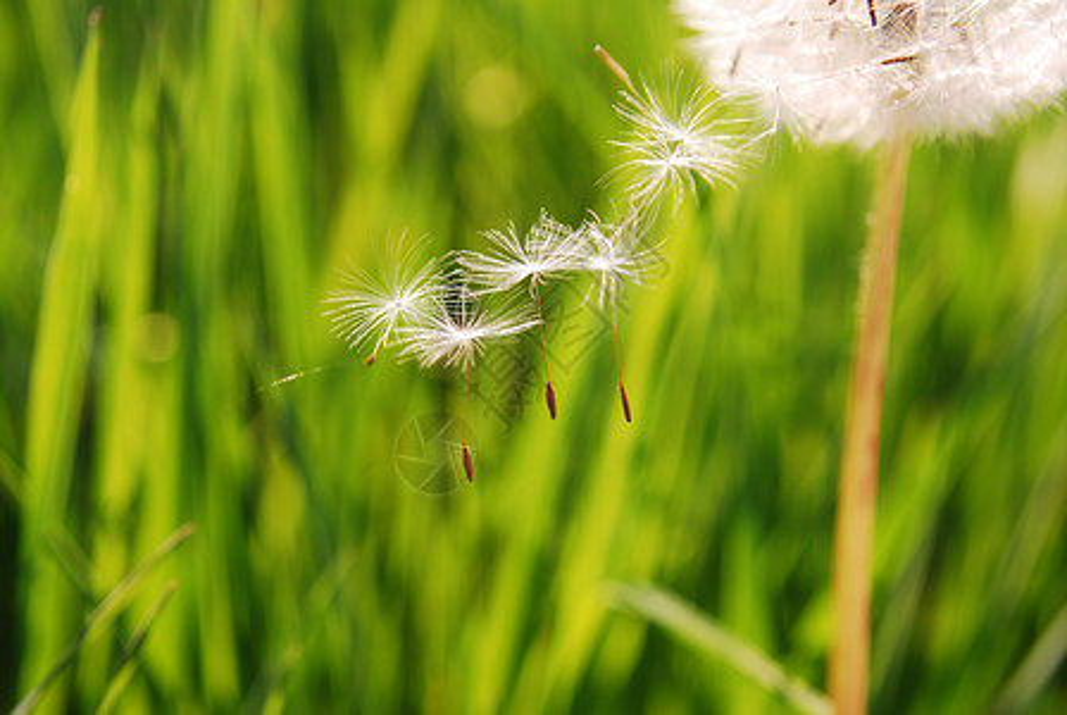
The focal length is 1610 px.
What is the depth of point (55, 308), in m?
0.174
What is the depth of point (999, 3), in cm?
15.1
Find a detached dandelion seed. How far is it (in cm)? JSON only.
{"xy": [618, 272], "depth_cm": 13.8}
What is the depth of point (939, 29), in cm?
14.5
